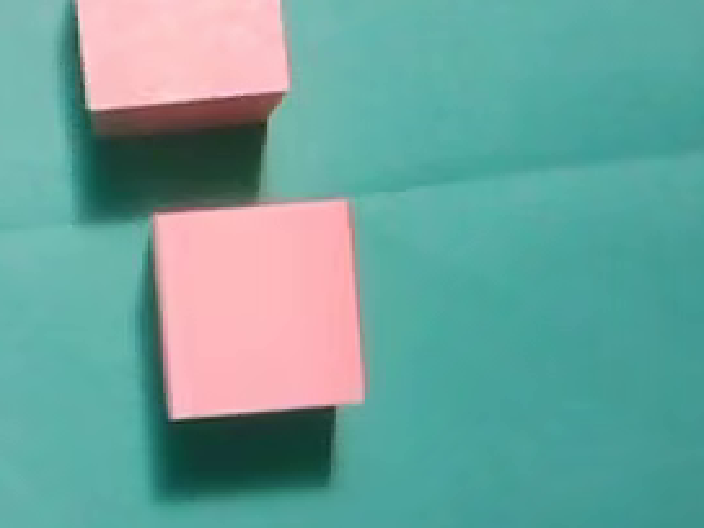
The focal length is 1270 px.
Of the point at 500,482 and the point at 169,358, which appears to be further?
the point at 500,482

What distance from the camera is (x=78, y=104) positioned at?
208 millimetres

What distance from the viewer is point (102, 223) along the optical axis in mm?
208

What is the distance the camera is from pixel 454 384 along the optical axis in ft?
0.710

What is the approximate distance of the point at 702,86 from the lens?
0.226 meters

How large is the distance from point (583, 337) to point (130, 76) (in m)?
0.090

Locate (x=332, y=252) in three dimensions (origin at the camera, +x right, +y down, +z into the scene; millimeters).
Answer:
(-3, -2, 185)

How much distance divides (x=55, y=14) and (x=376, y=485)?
95 millimetres

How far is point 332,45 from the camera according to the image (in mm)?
216

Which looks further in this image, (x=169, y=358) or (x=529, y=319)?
(x=529, y=319)

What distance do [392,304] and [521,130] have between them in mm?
37

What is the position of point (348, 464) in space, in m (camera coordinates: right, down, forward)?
(-0.001, 0.034, 0.213)

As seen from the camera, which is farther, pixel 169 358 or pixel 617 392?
pixel 617 392

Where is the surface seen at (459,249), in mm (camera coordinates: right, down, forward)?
(18, -2, 218)

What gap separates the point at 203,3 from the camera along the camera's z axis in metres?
0.183

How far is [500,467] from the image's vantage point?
0.712ft

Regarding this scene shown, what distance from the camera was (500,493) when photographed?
21.7cm

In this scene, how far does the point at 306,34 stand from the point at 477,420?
0.071m

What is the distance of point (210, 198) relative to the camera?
21.1 cm

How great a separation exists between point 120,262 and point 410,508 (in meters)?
0.064
